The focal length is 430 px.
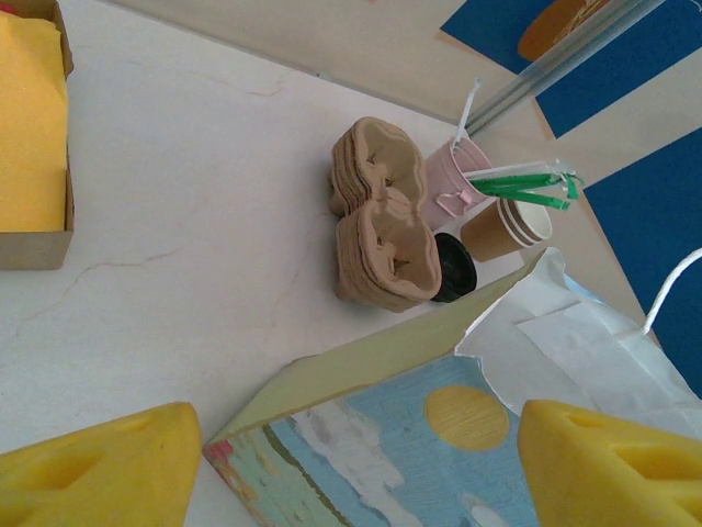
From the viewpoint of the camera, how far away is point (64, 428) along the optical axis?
27.3 centimetres

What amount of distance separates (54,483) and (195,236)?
33.9 centimetres

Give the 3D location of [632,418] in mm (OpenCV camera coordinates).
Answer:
(177, 98, 269)

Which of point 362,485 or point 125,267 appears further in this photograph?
point 125,267

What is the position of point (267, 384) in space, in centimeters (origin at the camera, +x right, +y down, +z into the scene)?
(-7.0, 10.1, 35.6)

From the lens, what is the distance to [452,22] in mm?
650

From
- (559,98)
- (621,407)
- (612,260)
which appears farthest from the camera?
(559,98)

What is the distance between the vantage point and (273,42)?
585 millimetres

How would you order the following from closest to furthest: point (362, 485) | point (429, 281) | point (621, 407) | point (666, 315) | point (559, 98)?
point (362, 485) < point (621, 407) < point (429, 281) < point (666, 315) < point (559, 98)

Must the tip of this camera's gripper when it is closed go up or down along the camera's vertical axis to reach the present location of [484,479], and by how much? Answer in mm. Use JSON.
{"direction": "down", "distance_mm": 46}

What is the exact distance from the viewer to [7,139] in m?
0.297

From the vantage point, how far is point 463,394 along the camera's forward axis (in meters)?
0.146

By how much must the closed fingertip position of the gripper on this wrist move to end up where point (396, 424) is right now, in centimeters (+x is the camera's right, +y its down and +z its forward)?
(1.6, 2.9, 7.7)

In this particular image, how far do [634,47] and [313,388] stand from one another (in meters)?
0.816

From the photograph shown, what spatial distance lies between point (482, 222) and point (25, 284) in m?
0.540

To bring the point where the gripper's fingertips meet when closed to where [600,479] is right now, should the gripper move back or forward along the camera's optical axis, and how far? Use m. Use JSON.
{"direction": "back", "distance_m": 0.029}

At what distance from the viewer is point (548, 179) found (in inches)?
19.27

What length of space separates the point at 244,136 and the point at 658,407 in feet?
1.446

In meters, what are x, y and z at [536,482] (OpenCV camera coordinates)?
(0.037, 0.044, 0.086)

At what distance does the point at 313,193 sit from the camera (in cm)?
51.3

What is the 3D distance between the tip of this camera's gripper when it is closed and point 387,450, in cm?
9.9

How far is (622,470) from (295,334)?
36.7cm

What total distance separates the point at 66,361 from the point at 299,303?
0.668ft

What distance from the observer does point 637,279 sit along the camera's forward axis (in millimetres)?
719

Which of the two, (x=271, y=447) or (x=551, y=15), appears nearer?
(x=271, y=447)

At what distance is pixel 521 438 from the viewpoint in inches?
3.70

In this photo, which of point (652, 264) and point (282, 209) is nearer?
point (282, 209)
